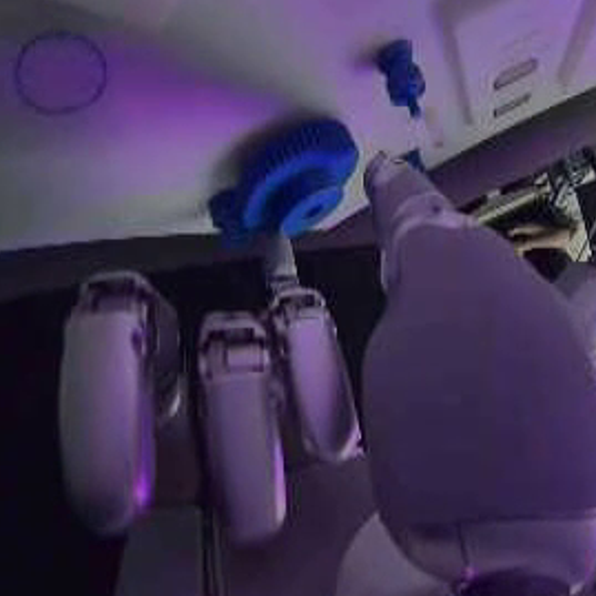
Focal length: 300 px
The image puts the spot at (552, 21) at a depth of 66mm.
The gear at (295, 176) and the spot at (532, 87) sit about 143mm from each other.
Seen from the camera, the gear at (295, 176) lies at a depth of 125mm.
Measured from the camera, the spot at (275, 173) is 119mm away.
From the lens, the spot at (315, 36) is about 75mm away.
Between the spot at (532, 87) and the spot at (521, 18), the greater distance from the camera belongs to the spot at (532, 87).
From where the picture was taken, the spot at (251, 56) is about 76mm away.
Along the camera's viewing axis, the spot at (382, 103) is 119mm out.
